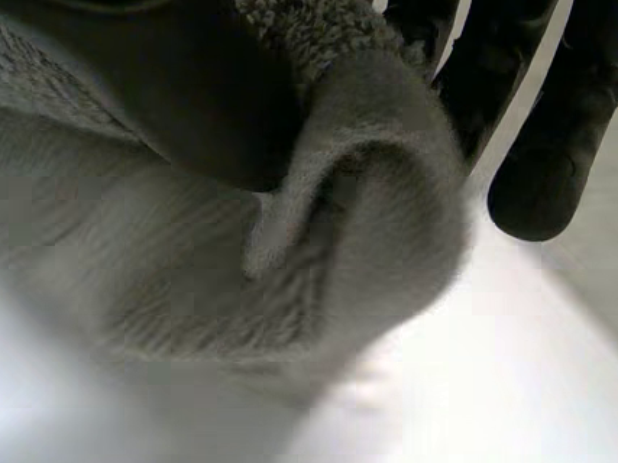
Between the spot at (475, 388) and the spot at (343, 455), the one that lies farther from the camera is the spot at (475, 388).
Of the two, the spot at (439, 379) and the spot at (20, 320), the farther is the spot at (439, 379).
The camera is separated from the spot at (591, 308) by 0.65 m.
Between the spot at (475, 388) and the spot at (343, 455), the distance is 0.15 m.
